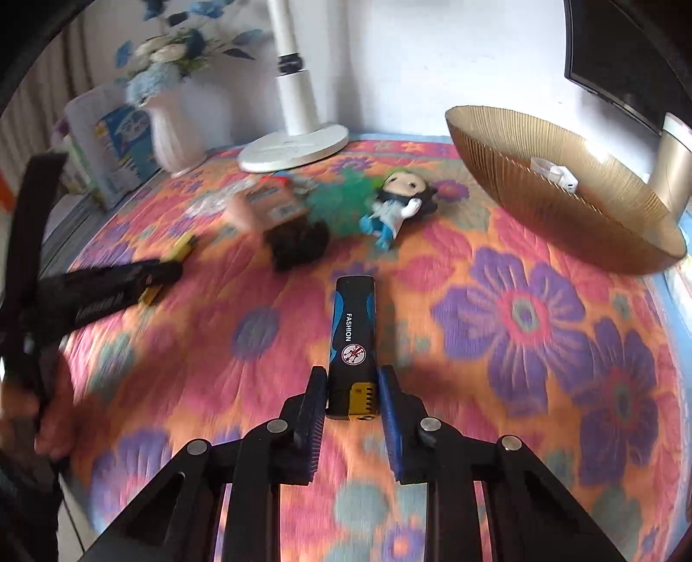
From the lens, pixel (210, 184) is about 29 centimeters away.
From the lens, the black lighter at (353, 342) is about 12 centimeters away.
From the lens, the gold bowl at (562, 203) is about 10 centimeters away.
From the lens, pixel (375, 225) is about 16 centimeters away.
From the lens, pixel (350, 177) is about 24 centimeters away.
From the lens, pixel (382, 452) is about 10 centimeters away.
